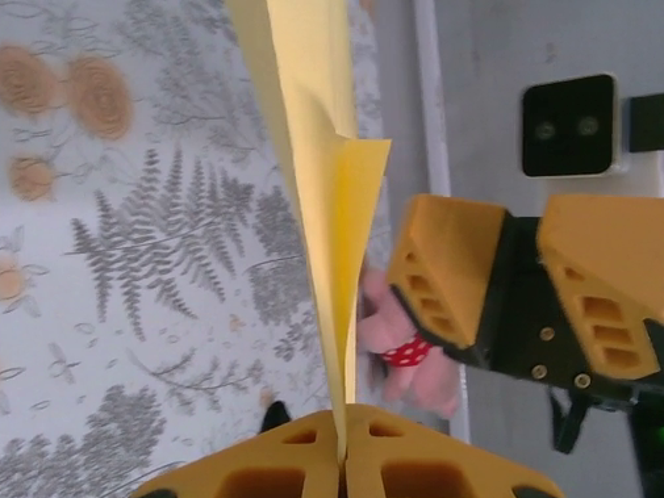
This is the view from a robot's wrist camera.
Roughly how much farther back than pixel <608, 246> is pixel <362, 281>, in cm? 43.8 centimeters
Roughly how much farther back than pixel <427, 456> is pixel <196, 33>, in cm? 24.4 centimeters
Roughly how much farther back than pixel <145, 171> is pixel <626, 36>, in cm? 36.5 centimeters
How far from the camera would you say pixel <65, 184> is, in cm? 22.4 centimeters
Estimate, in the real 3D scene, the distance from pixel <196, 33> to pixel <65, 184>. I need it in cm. 14.3 centimeters
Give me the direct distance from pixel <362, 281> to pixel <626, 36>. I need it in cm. 45.6 centimeters
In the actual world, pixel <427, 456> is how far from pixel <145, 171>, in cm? 23.7 centimeters
